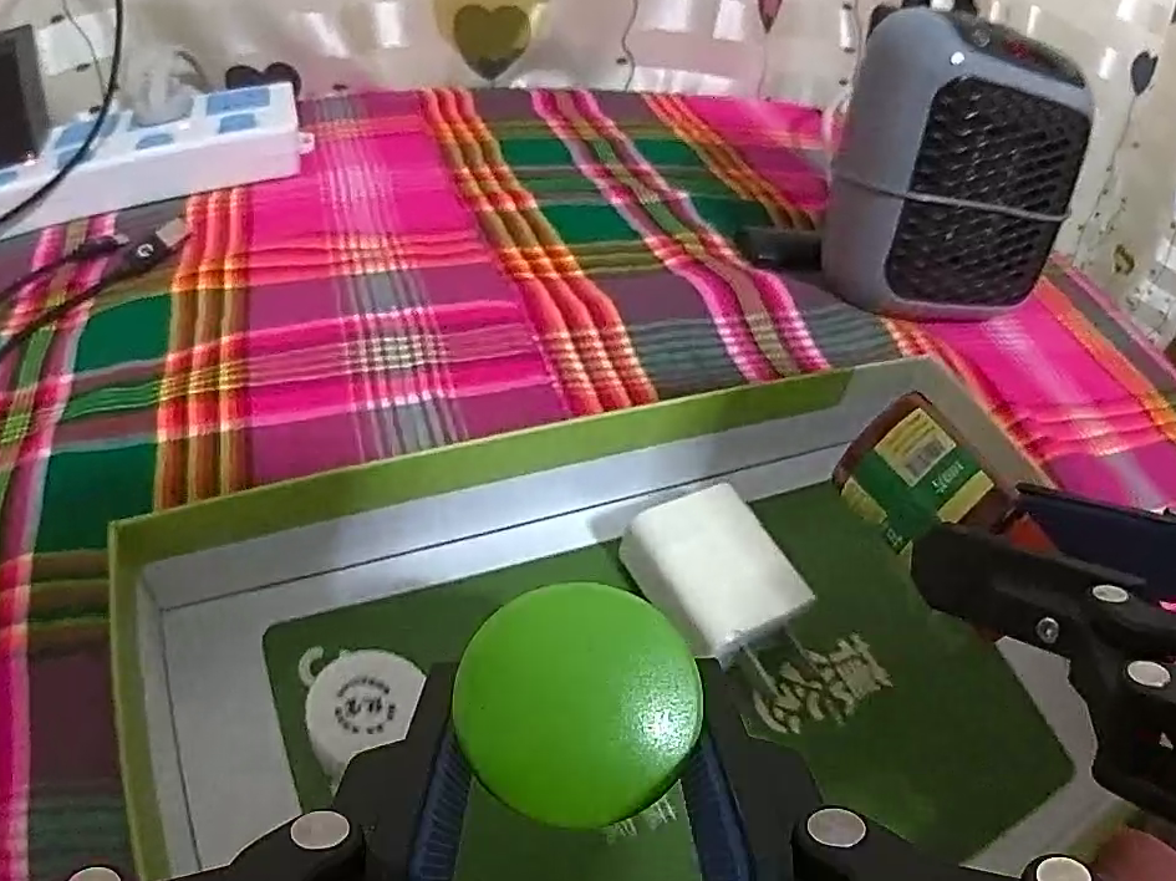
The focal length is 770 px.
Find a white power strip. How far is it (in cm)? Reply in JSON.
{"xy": [240, 136], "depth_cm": 30.3}
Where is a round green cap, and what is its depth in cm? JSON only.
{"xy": [579, 686], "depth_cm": 9.6}
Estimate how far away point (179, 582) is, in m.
0.165
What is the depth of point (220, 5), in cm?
33.1
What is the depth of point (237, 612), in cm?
17.3
